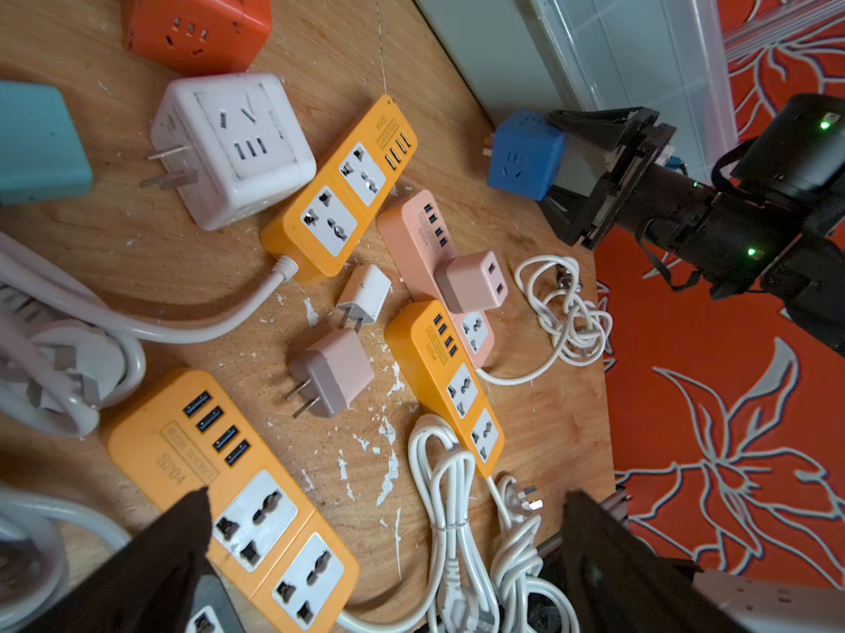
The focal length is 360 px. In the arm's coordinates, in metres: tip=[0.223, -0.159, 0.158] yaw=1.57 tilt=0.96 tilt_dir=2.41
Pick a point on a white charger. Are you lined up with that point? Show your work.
White charger: pixel (229, 143)
Spot straight below the gripper: (225, 448)
Gap right in the picture ≈ -0.018 m
Gap up in the picture ≈ 0.134 m
Picture right, in the arm's axes = (cos(yaw), sin(yaw)) = (cos(1.57), sin(1.57)) = (0.001, 1.000)
Picture up, in the arm's axes = (-sin(yaw), cos(yaw)) = (-1.000, 0.001)
Move = gap right × picture right + gap up × picture up = -0.018 × (0.001, 1.000) + 0.134 × (-1.000, 0.001) = (-0.134, -0.018) m
Target = tip + move = (0.223, -0.159) + (-0.134, -0.018) = (0.089, -0.177) m
Length of the move = √((-0.134)² + (-0.018)²) = 0.135 m
Lined up (within 0.02 m)? 0.135 ≥ 0.02, so no
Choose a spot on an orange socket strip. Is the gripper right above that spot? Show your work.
Orange socket strip: pixel (184, 442)
Spot straight below the gripper: (225, 448)
Gap right in the picture ≈ -0.018 m
Gap up in the picture ≈ 0.005 m
Picture right, in the arm's axes = (cos(yaw), sin(yaw)) = (cos(1.57), sin(1.57)) = (0.001, 1.000)
Picture up, in the arm's axes = (-sin(yaw), cos(yaw)) = (-1.000, 0.001)
Move = gap right × picture right + gap up × picture up = -0.018 × (0.001, 1.000) + 0.005 × (-1.000, 0.001) = (-0.005, -0.018) m
Target = tip + move = (0.223, -0.159) + (-0.005, -0.018) = (0.218, -0.177) m
Length of the move = √((-0.005)² + (-0.018)²) = 0.019 m
Lined up (within 0.02 m)? 0.019 < 0.02, so yes
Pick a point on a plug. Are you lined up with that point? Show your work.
Plug: pixel (331, 370)
Spot straight below the gripper: (225, 448)
Gap right in the picture ≈ 0.065 m
Gap up in the picture ≈ 0.037 m
Picture right, in the arm's axes = (cos(yaw), sin(yaw)) = (cos(1.57), sin(1.57)) = (0.001, 1.000)
Picture up, in the arm's axes = (-sin(yaw), cos(yaw)) = (-1.000, 0.001)
Move = gap right × picture right + gap up × picture up = 0.065 × (0.001, 1.000) + 0.037 × (-1.000, 0.001) = (-0.037, 0.065) m
Target = tip + move = (0.223, -0.159) + (-0.037, 0.065) = (0.186, -0.094) m
Length of the move = √((-0.037)² + 0.065²) = 0.075 m
Lined up (within 0.02 m)? 0.075 ≥ 0.02, so no
